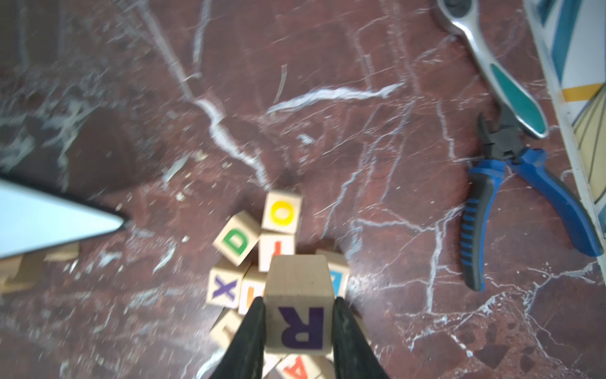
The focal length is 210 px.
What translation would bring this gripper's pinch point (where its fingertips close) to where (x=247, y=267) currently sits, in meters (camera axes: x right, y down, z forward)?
(-0.048, 0.021, 0.107)

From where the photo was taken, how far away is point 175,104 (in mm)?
212

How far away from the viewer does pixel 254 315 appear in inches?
3.16

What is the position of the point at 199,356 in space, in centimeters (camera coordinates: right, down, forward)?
(-10.4, 16.5, 22.2)

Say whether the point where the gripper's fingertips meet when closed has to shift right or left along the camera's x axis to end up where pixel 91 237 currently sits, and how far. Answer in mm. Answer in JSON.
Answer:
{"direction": "left", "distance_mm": 134}

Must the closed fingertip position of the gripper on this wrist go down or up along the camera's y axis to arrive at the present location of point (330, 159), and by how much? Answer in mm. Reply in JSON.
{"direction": "up", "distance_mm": 75}

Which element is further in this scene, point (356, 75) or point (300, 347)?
point (356, 75)

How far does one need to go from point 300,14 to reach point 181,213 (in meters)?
0.215

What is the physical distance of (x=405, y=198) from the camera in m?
0.206

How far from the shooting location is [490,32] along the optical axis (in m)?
0.196

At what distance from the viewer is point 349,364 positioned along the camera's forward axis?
6.4cm

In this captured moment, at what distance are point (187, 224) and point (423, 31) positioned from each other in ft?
0.939

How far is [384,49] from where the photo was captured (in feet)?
0.658

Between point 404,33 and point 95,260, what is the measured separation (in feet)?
1.228

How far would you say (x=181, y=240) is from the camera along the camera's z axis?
21.7 cm

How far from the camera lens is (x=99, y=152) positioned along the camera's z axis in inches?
8.53

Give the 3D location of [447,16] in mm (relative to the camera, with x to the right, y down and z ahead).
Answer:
(129, -137, 184)

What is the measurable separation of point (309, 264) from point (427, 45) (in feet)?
0.716

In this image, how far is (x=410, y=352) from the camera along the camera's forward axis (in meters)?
0.212

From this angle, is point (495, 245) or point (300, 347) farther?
point (495, 245)

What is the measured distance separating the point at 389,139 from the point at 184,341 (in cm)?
28.3

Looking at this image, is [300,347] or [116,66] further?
[116,66]

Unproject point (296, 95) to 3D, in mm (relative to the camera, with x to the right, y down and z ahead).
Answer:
(-2, -81, 206)

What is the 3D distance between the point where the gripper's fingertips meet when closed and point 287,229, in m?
0.089

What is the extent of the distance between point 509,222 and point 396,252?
10.9 cm
